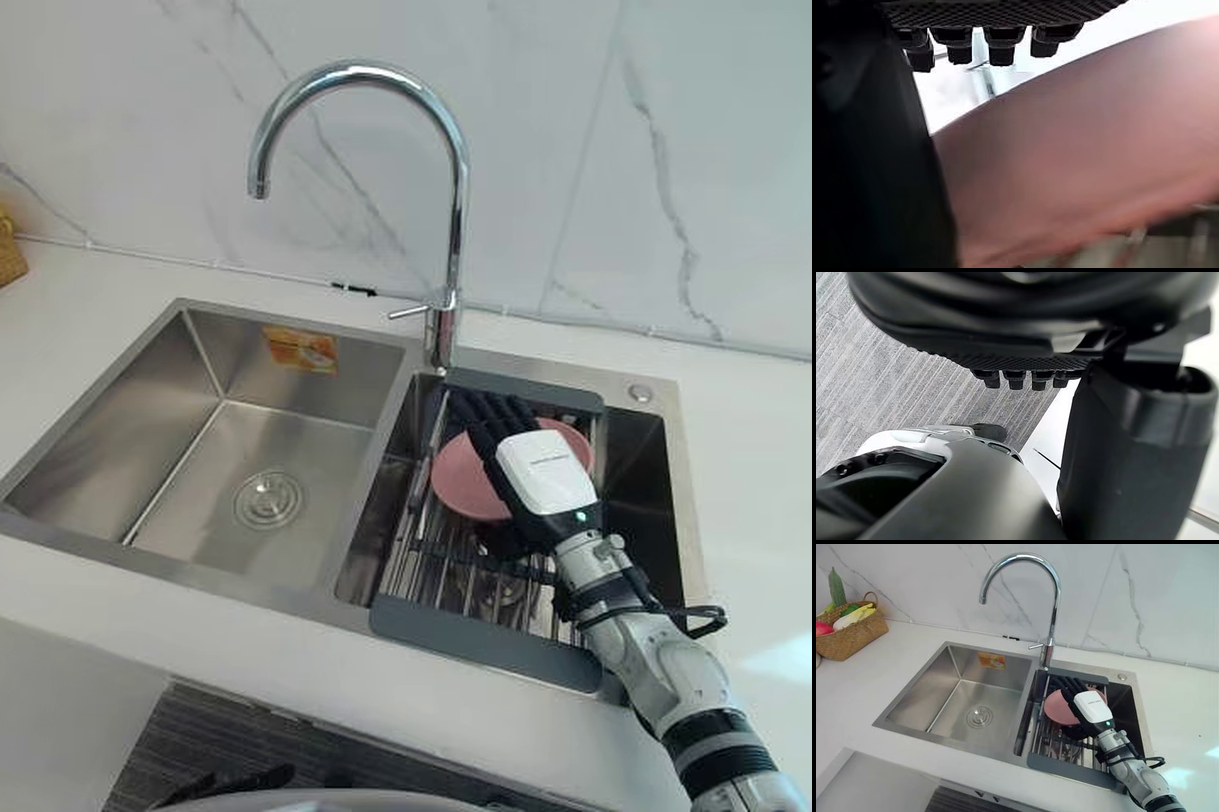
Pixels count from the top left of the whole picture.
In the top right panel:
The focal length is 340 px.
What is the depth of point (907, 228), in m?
0.062
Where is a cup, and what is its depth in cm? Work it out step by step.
Pixel: (1118, 134)
Opposite edges: (1101, 51), (1158, 218)
Apparent size = √((1158 − 1101)² + (218 − 51)²) = 176 px
Actual size ≈ 4.4 cm
Distance = focal length × actual size / apparent size = 340 × 4.4 / 176 = 8.5 cm
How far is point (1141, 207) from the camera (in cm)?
8.5
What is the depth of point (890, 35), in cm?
6.8
